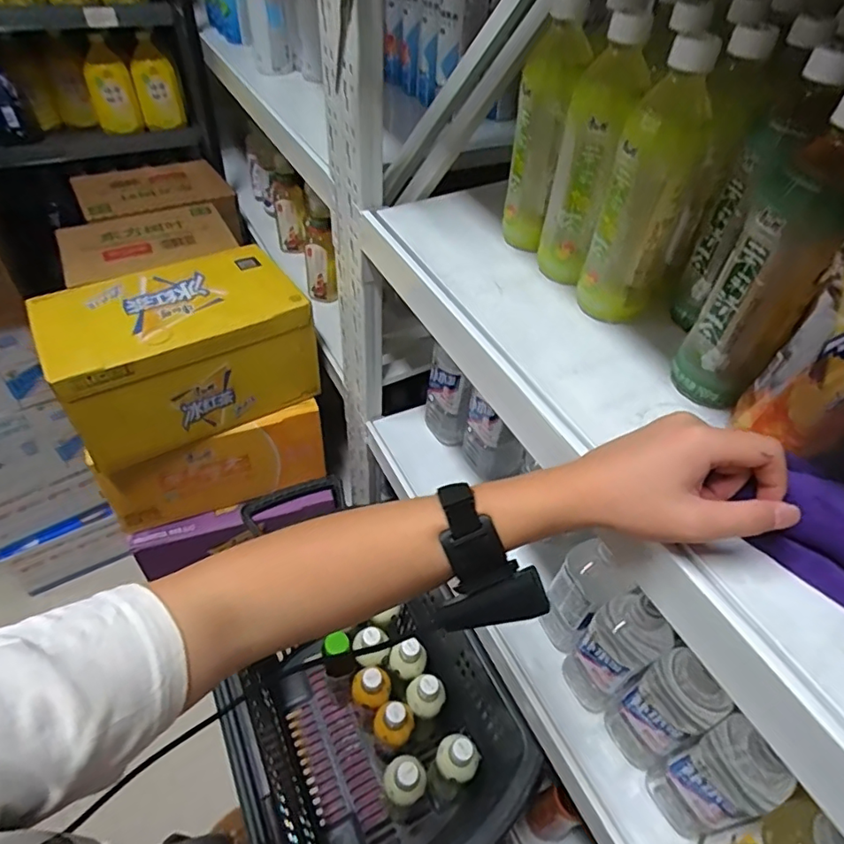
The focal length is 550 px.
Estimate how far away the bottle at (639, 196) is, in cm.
44.7
